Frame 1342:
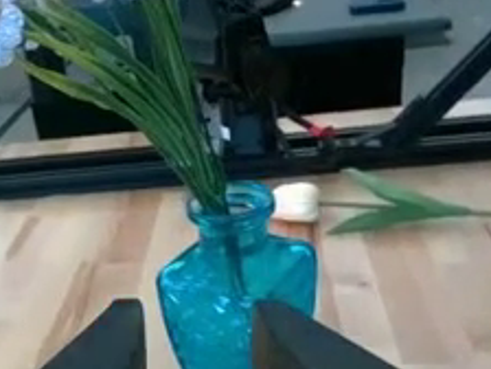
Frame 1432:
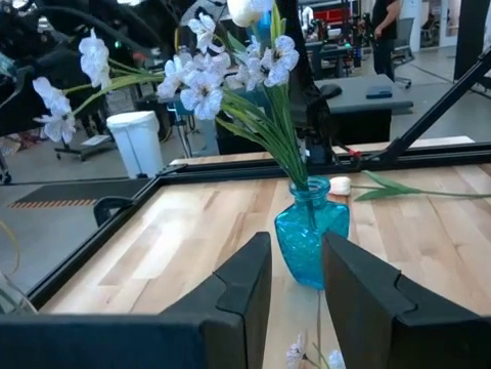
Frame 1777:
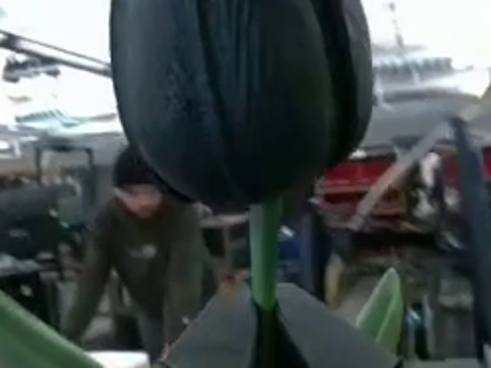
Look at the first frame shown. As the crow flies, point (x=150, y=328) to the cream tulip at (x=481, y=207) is 11.7 inches.
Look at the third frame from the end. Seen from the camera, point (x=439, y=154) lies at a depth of 27.8 inches.
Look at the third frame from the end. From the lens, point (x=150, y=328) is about 19.3 inches away.
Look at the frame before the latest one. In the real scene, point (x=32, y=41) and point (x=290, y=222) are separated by 12.5 inches, point to point.
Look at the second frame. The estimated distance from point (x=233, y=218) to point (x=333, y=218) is 9.9 inches.
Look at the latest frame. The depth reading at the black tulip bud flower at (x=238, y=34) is 3.2 inches.
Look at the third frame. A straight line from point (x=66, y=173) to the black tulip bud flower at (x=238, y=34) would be 204.3 inches long.
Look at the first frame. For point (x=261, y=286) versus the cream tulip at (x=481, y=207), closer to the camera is point (x=261, y=286).
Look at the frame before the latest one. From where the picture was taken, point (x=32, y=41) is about 13.2 inches away.
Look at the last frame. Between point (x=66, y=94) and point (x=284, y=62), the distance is 206.9 inches.
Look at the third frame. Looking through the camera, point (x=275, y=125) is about 3.3 inches away.
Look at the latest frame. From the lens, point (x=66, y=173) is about 199.5 inches away.
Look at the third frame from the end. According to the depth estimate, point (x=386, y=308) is 19.5 inches from the camera.
